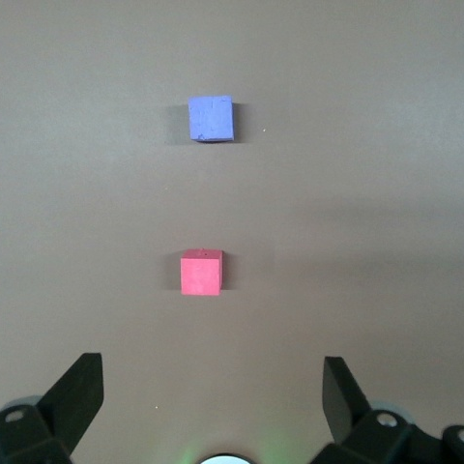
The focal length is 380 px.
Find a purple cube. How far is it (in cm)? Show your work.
Location: (212, 118)
Edges: (210, 95), (212, 142)
Apparent span = sqrt((212 - 210)^2 + (142 - 95)^2) = 47 px
Physical span: about 6.4 cm
Depth = focal length * physical span / apparent span = 380 * 6.4 / 47 = 51.7 cm
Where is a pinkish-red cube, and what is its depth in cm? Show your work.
Location: (201, 272)
Edges: (201, 248), (201, 295)
Apparent span = 295 - 248 = 47 px
Physical span: about 7.7 cm
Depth = focal length * physical span / apparent span = 380 * 7.7 / 47 = 62.3 cm
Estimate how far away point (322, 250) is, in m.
0.626
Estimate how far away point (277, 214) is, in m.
0.616
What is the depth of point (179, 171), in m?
0.606
